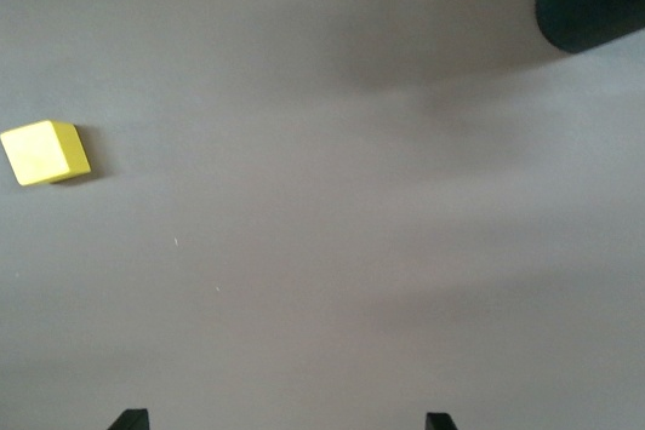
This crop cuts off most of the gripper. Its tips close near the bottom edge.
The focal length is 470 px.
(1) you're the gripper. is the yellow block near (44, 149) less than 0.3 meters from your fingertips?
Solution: No.
